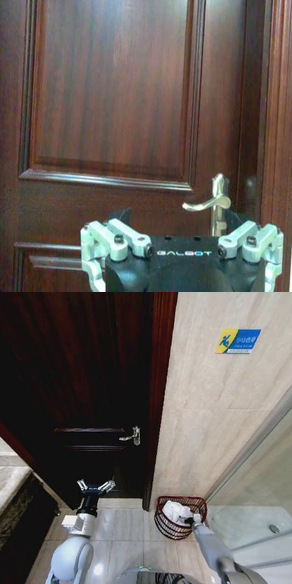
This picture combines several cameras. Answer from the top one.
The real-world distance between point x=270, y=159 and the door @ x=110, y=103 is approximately 389 millimetres.
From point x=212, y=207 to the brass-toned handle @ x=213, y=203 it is 9 millimetres.
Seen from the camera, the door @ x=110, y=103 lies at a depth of 524 millimetres.
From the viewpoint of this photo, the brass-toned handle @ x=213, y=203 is 491 millimetres away.
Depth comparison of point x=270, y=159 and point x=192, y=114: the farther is point x=192, y=114.
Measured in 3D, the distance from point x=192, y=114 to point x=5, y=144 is 476 millimetres.
